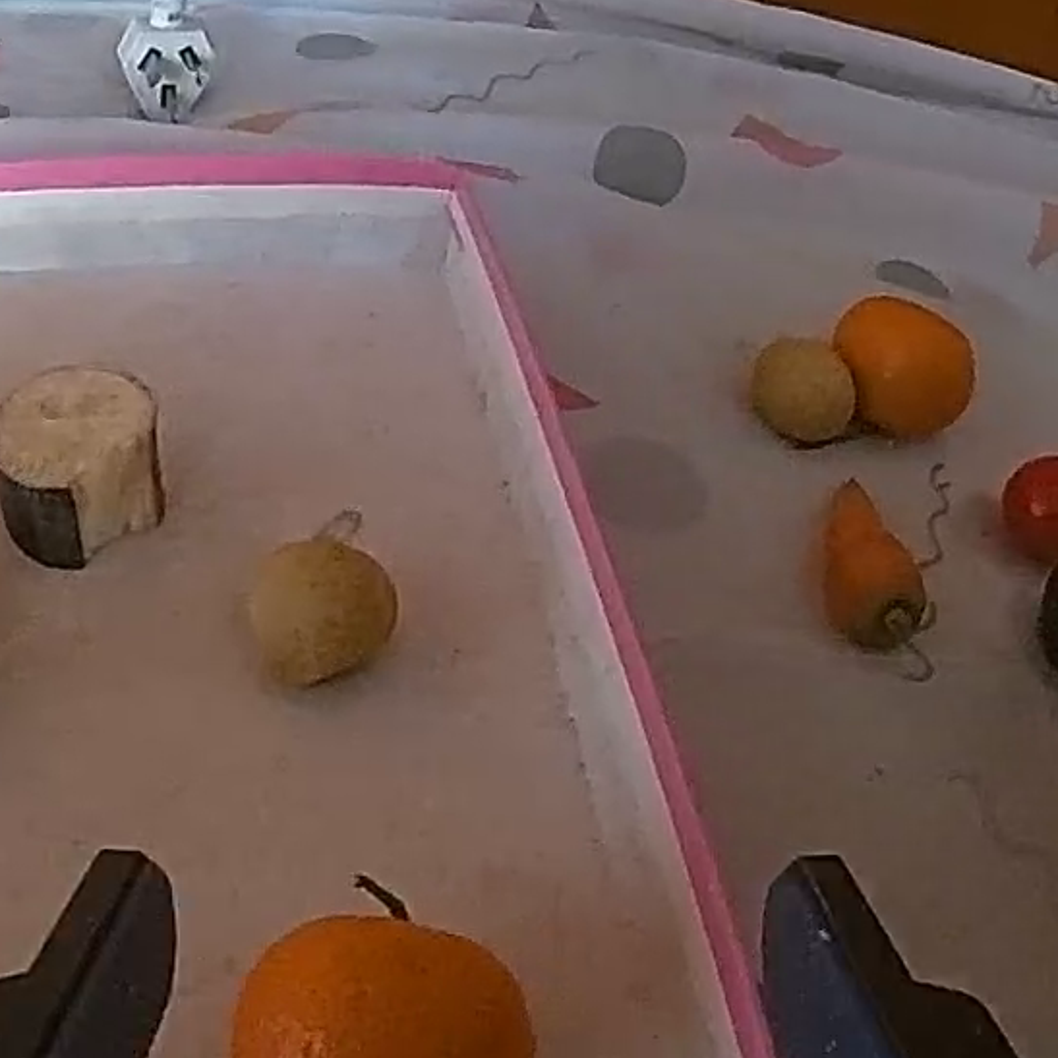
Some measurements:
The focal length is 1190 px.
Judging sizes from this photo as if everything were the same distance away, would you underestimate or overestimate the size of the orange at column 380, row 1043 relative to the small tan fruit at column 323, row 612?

overestimate

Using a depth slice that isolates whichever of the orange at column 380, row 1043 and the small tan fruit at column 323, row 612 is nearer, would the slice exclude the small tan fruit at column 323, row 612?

yes

